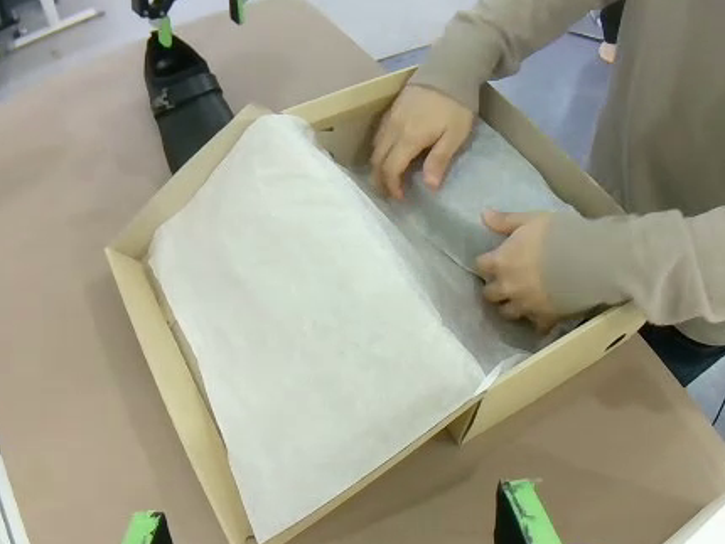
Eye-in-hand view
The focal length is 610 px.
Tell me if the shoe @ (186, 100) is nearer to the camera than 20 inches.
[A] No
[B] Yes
[A]
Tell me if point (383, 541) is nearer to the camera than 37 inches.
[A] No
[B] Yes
[B]
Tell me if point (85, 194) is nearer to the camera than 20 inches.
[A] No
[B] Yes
[A]
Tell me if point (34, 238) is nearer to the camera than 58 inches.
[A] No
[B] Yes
[B]
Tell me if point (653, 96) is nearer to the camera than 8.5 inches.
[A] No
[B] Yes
[A]
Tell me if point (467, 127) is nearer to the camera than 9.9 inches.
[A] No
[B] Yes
[A]
